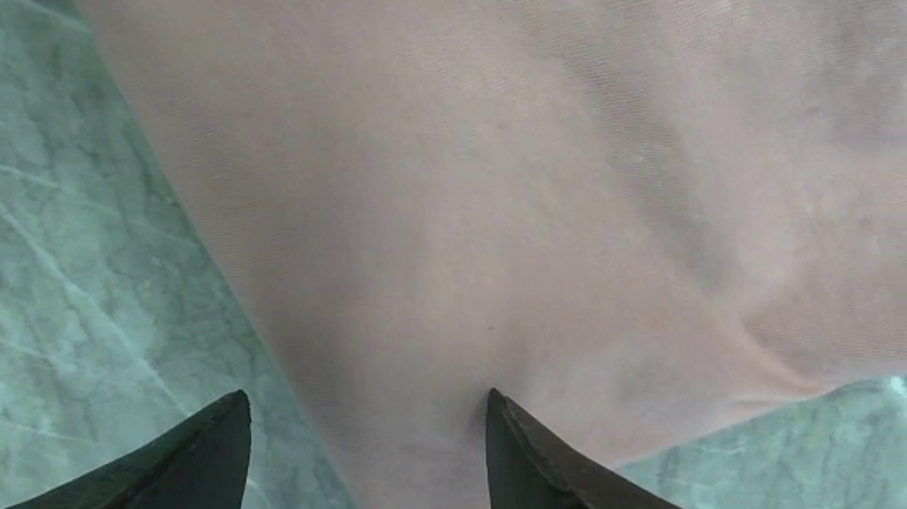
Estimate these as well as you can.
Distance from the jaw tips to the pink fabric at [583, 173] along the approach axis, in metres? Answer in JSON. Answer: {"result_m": 0.041}
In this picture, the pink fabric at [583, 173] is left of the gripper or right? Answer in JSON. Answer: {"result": "right"}
